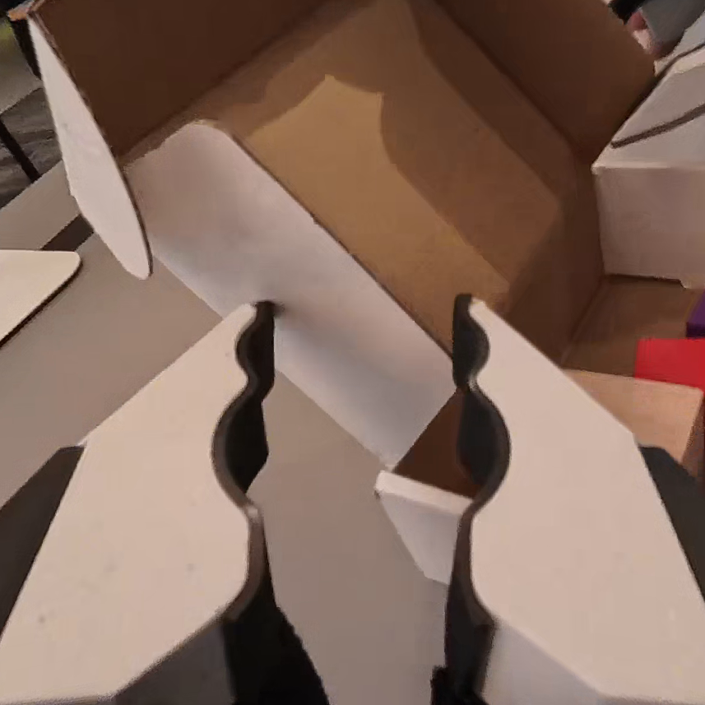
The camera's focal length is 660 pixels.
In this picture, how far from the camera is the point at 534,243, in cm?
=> Roughly 21.9 cm.
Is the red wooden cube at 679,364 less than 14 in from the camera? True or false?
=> True.
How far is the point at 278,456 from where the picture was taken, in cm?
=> Roughly 27.0 cm.
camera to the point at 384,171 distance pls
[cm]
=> Roughly 19.2 cm.
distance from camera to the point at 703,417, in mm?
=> Roughly 177 mm.
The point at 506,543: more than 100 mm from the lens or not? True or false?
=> False.
